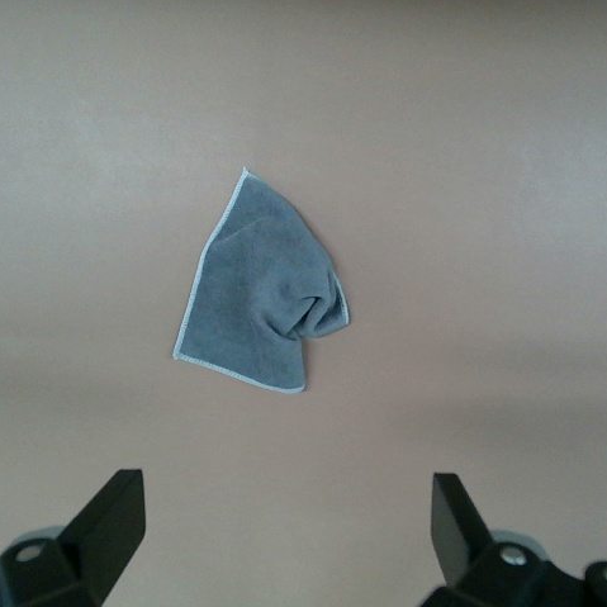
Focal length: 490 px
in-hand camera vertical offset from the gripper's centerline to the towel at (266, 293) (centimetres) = up by 3.0
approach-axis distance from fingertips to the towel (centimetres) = 36.3
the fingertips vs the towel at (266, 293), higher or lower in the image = lower
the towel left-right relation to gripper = left
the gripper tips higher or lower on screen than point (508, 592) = higher
